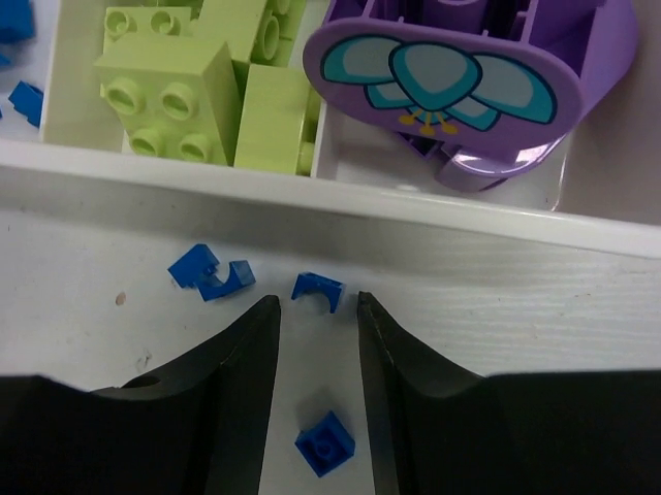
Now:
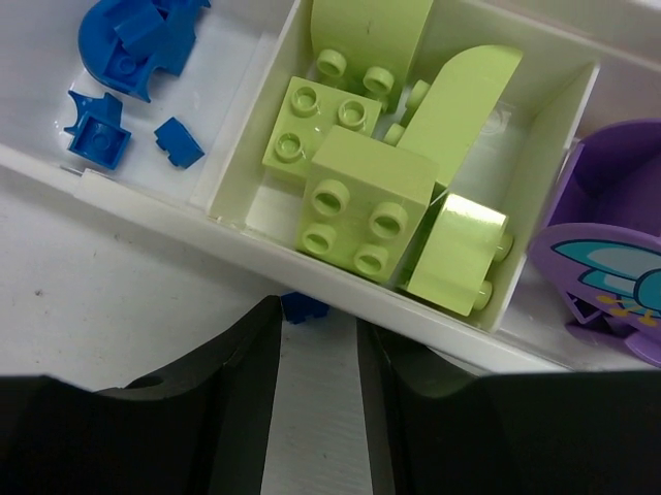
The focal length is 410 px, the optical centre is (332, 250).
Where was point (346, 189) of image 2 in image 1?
[133, 82]
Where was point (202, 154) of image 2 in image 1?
hidden
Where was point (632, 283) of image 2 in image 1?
[396, 85]
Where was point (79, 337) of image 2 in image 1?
[14, 306]
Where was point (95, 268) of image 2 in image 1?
[12, 242]
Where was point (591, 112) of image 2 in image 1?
out of view
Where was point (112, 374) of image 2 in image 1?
[49, 331]
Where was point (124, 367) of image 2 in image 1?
[58, 322]
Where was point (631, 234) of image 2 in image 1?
[340, 24]
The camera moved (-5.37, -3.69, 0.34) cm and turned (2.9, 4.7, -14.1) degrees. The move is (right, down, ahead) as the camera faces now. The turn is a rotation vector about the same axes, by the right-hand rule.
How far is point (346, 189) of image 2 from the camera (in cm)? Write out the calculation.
Match in image 1: (133, 82)
Lens distortion: small
Without the rotation = (133, 82) rotated by (-2.9, -4.7, 14.1) degrees = (141, 52)
Shift in x = 141 - 346 = -205 px
Pixels from centre = 141 - 332 = -191 px
Depth = (focal length · move right - pixels from centre · move ahead) / shift = (410 · (-5.37) - (-191) · 0.34) / (-205) = (-2201.7 - (-64.94)) / (-205) = -2136.76 / (-205) = 10.4 cm
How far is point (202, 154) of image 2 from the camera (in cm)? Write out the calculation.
Match in image 1: hidden, so can't triangulate
Depth by eye ≈ 15.4 cm
